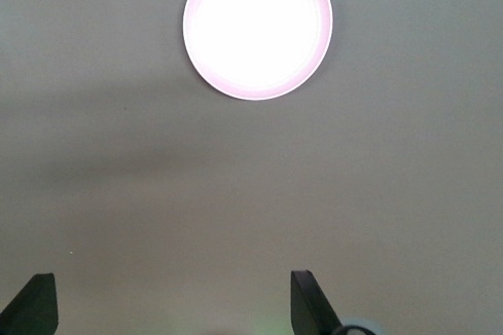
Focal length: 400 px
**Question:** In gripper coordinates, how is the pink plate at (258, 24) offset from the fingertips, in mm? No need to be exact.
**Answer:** 93 millimeters right, 162 millimeters up and 392 millimeters forward

